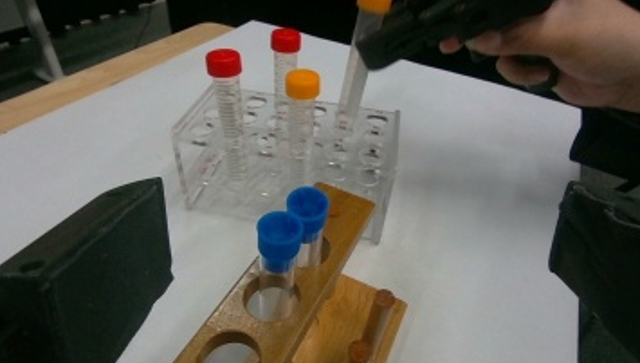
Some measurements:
What distance is point x=9, y=60 from the camera at?
=> I'd estimate 1797 mm.
in the picture how much farther away point x=58, y=67 is than the wooden rack at x=338, y=315
=> I'd say 1383 mm.
Is point x=547, y=51 nearer to the point the photo was taken from than point x=0, y=47? Write 1 for yes and 0 for no.
=> 1
